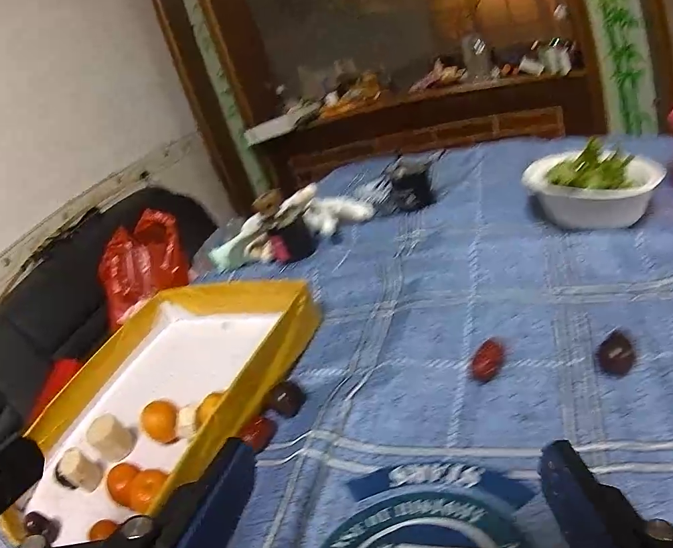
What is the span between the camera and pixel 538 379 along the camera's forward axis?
227 mm

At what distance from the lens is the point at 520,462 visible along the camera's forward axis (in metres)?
0.184

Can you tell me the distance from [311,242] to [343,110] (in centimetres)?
95.2

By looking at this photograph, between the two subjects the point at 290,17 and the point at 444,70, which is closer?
the point at 444,70

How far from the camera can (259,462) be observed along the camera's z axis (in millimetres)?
251

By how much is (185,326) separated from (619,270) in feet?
1.480

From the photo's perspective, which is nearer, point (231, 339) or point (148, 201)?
point (231, 339)

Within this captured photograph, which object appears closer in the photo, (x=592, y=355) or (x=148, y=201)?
(x=592, y=355)

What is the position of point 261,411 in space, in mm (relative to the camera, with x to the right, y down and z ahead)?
(-58, 100, 290)

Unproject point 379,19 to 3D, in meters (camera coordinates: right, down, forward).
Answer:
(0.117, -0.926, 1.276)

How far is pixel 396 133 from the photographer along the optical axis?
1.275 m

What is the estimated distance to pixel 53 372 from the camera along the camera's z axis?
0.865 m

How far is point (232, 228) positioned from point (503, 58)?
1.026m

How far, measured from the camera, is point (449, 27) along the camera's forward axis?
1192 mm

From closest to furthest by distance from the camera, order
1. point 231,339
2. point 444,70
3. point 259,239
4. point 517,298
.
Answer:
point 517,298 → point 231,339 → point 259,239 → point 444,70

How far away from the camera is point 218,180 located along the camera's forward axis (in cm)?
198.1

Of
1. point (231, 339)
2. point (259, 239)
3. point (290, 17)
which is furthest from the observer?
point (290, 17)

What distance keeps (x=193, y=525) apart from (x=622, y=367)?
0.779ft

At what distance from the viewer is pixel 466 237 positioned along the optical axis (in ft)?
1.365

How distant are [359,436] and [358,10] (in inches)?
58.89

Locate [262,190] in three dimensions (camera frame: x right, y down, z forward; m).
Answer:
(-0.344, -0.386, 1.861)

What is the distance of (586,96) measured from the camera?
0.965 meters

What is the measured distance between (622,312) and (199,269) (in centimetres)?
111.5
